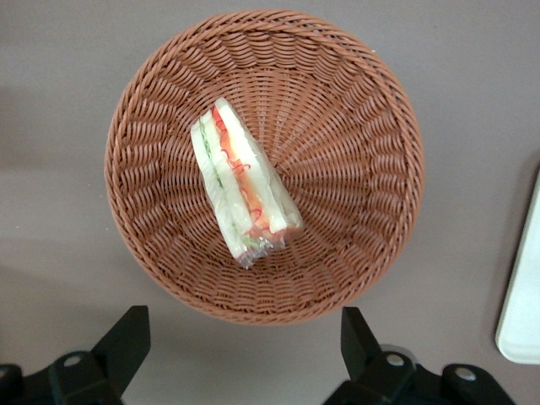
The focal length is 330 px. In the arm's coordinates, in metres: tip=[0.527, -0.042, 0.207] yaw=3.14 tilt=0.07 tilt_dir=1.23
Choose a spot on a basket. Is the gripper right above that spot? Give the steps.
Basket: at (152, 92)
Going straight down, the gripper lands at: (257, 255)
Offset right in the image ≈ -0.097 m
Offset up in the image ≈ 0.122 m
Image right, in the arm's axes = (cos(yaw), sin(yaw)) = (cos(3.14), sin(3.14)) = (-1.000, 0.002)
Image up, in the arm's axes = (-sin(yaw), cos(yaw)) = (-0.002, -1.000)
Move = offset right × image right + offset up × image up = -0.097 × (-1.000, 0.002) + 0.122 × (-0.002, -1.000) = (0.097, -0.122) m
Goal = tip + move = (0.527, -0.042) + (0.097, -0.122) = (0.624, -0.164) m
Length of the move = √(0.097² + (-0.122)²) = 0.156 m
Lined up (within 0.02 m)? 0.156 ≥ 0.02, so no
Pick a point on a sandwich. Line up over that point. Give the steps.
Sandwich: at (244, 187)
Going straight down, the gripper lands at: (257, 255)
Offset right in the image ≈ -0.010 m
Offset up in the image ≈ 0.045 m
Image right, in the arm's axes = (cos(yaw), sin(yaw)) = (cos(3.14), sin(3.14)) = (-1.000, 0.002)
Image up, in the arm's axes = (-sin(yaw), cos(yaw)) = (-0.002, -1.000)
Move = offset right × image right + offset up × image up = -0.010 × (-1.000, 0.002) + 0.045 × (-0.002, -1.000) = (0.010, -0.045) m
Goal = tip + move = (0.527, -0.042) + (0.010, -0.045) = (0.537, -0.087) m
Length of the move = √(0.010² + (-0.045)²) = 0.046 m
Lined up already (within 0.02 m)? 0.046 ≥ 0.02, so no
